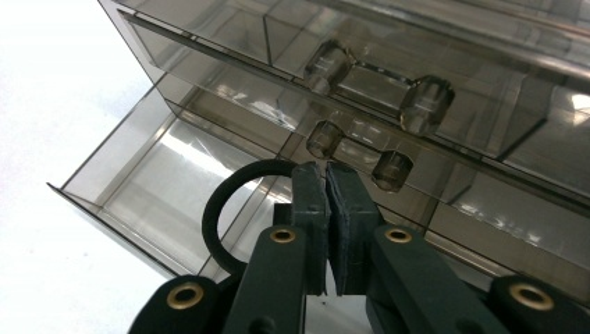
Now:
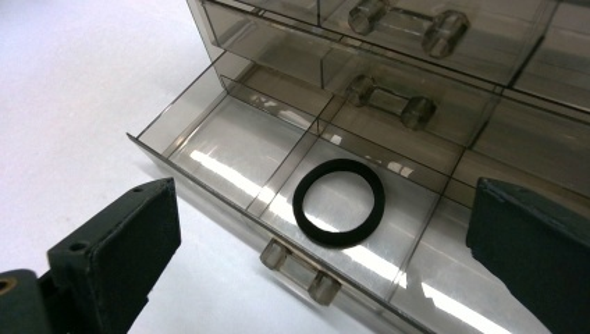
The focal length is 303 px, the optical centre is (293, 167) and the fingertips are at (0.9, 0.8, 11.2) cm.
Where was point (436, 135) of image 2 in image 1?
[411, 187]
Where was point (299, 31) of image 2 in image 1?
[242, 63]
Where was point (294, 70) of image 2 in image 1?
[245, 102]
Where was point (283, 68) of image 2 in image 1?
[232, 99]
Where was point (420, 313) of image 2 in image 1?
out of view
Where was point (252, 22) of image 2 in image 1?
[187, 47]
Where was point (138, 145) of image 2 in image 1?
[64, 197]
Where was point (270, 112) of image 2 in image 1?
[225, 139]
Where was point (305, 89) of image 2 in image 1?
[261, 119]
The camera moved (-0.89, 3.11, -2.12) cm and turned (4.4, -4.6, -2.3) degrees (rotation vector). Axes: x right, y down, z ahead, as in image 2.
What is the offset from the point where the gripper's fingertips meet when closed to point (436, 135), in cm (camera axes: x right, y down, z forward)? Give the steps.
In image 1: (411, 187)
Lens distortion: small
Without the rotation = (411, 187) rotated by (-4.4, 4.6, 2.3) degrees = (440, 217)
Shift in y = 217 - 135 = 82 px
Pixels from centre = 217 - 167 = 50 px
Depth = (focal length · move down - pixels from centre · move ahead) / shift = (303 · 3.11 - 50 · (-2.12)) / 82 = (942.33 - (-106)) / 82 = 1048.33 / 82 = 12.8 cm
Right of the camera = (x - centre x) · depth / focal length = (436 - 293) · 12.8 / 303 = 6.0 cm
Down from the camera = (y - centre y) · depth / focal length = (135 - 167) · 12.8 / 303 = -1.4 cm
Offset = (right, down, depth) - fingertips = (6.0, -1.4, 12.8) - (0.9, 0.8, 11.2) = (5.1, -2.2, 1.6) cm
Would the fingertips close on that exact spot? no
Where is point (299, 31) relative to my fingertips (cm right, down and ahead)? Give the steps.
In image 1: (242, 63)
Lens distortion: small
Without the rotation = (242, 63) rotated by (-4.4, 4.6, 2.3) degrees = (271, 88)
Shift in y = 88 - 31 = 57 px
Pixels from centre = 88 - 167 = -79 px
Depth = (focal length · move down - pixels from centre · move ahead) / shift = (303 · 3.11 - (-79) · (-2.12)) / 57 = (942.33 - 167.48) / 57 = 774.85 / 57 = 13.6 cm
Right of the camera = (x - centre x) · depth / focal length = (299 - 293) · 13.6 / 303 = 0.3 cm
Down from the camera = (y - centre y) · depth / focal length = (31 - 167) · 13.6 / 303 = -6.1 cm
Offset = (right, down, depth) - fingertips = (0.3, -6.1, 13.6) - (0.9, 0.8, 11.2) = (-0.6, -6.9, 2.4) cm
Would the fingertips close on that exact spot? no
